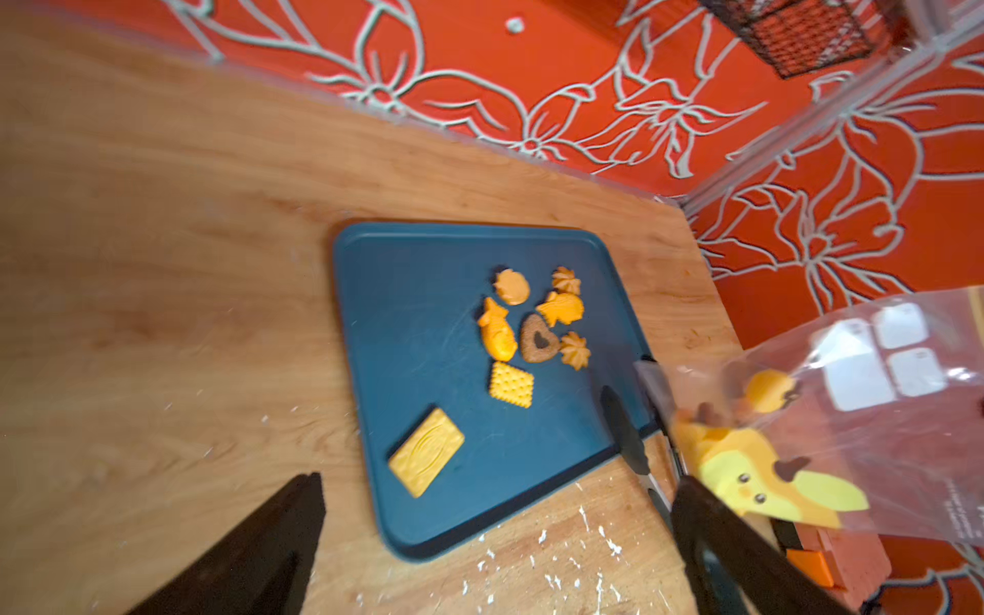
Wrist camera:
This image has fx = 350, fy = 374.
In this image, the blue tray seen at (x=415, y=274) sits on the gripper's left.
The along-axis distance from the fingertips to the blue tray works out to twenty-five centimetres.
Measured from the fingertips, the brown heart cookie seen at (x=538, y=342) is twenty-eight centimetres away.
